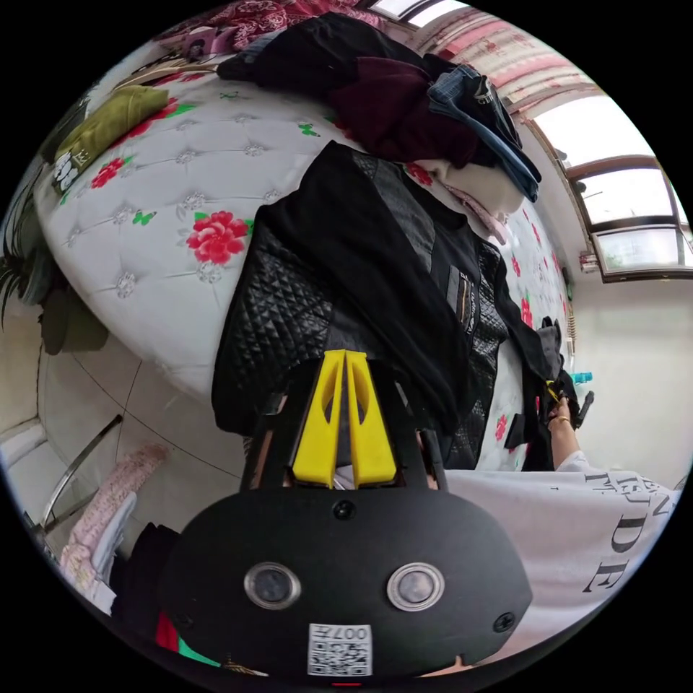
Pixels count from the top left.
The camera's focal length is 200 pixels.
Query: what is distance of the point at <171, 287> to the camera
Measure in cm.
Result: 19.1
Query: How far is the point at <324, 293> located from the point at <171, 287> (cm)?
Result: 20.6
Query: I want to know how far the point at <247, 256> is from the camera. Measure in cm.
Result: 22.2
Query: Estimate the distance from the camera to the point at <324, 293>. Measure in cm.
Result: 26.2
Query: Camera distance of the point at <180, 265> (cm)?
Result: 19.4
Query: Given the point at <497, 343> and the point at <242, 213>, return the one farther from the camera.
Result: point at <497, 343>
